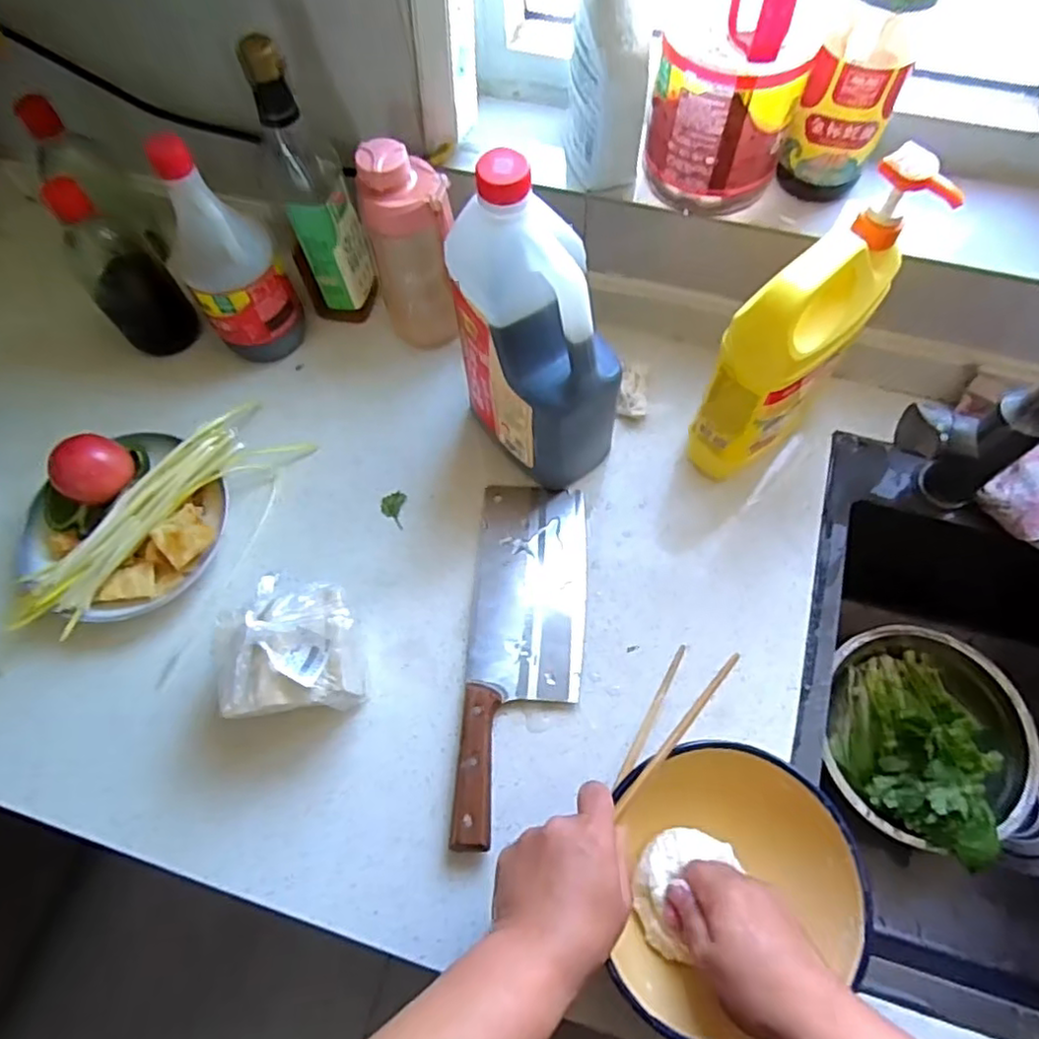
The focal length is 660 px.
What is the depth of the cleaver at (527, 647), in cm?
53.3
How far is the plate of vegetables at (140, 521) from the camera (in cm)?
56.4
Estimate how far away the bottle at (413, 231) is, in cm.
58.1
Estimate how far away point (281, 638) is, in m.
0.449
